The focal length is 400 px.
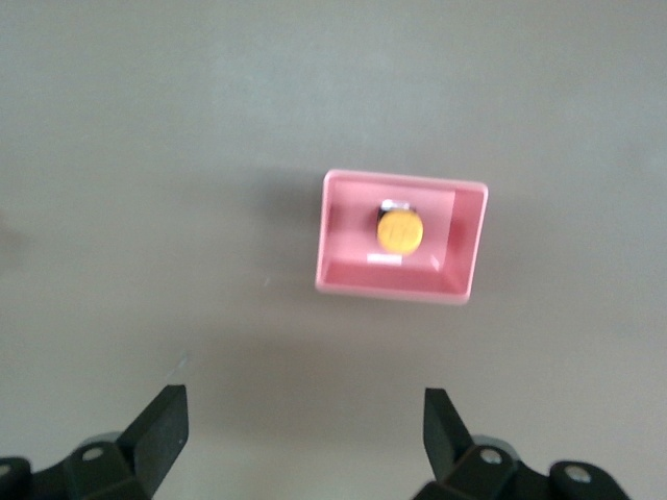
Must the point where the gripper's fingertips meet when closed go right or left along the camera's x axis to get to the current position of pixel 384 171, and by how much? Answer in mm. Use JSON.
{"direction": "right", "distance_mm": 61}

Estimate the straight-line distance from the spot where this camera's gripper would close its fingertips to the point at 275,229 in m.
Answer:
0.29

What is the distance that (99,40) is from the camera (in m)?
0.39

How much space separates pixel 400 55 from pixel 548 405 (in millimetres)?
440

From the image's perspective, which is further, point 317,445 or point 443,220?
point 317,445

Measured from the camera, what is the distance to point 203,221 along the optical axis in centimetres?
43.5

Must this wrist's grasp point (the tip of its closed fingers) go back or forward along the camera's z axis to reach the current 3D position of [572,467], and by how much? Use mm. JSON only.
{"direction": "back", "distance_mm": 65}

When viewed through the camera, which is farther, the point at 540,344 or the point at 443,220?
the point at 540,344

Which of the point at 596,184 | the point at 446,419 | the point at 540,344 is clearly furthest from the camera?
the point at 540,344

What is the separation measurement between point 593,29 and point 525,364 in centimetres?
36.1

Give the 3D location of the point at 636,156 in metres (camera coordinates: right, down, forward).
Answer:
(0.312, -0.099, 0.415)

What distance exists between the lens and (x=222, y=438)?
1.655 ft

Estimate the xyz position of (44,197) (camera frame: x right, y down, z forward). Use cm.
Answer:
(-31.4, -5.8, 42.9)

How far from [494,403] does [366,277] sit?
0.796 ft

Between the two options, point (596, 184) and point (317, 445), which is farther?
point (317, 445)

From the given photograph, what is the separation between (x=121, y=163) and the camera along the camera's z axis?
42.0cm

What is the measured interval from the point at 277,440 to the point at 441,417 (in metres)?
0.43

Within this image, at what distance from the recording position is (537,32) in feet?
1.27

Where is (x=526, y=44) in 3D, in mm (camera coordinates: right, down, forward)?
(186, -202, 389)

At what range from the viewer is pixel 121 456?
0.10 meters

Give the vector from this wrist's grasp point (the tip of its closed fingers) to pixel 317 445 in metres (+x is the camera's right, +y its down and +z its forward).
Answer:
(-0.013, 0.185, 0.342)

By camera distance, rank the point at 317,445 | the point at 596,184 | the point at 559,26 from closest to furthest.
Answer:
the point at 559,26, the point at 596,184, the point at 317,445

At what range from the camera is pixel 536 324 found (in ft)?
1.52

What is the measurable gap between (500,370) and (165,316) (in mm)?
399

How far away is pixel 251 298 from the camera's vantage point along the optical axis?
45.7cm

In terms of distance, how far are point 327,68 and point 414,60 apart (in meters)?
0.09

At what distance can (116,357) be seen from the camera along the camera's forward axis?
477mm
